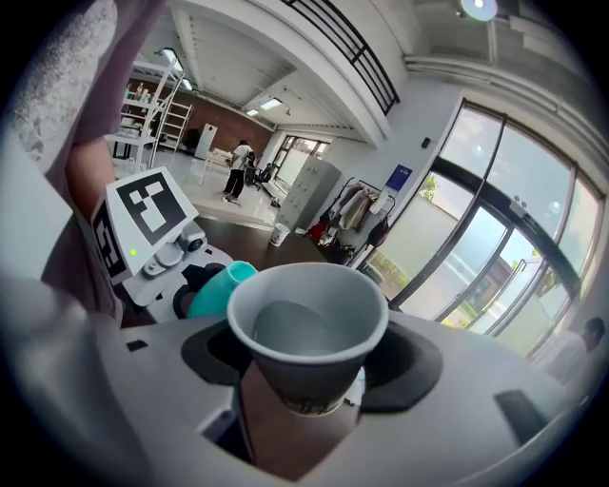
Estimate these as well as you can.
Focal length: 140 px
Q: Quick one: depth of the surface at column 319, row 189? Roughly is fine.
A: about 118 inches
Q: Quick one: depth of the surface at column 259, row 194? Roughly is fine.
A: about 204 inches
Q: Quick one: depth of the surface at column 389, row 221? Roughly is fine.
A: about 86 inches
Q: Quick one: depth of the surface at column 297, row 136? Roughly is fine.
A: about 201 inches
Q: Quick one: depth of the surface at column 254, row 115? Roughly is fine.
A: about 197 inches
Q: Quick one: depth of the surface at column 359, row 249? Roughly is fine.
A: about 96 inches
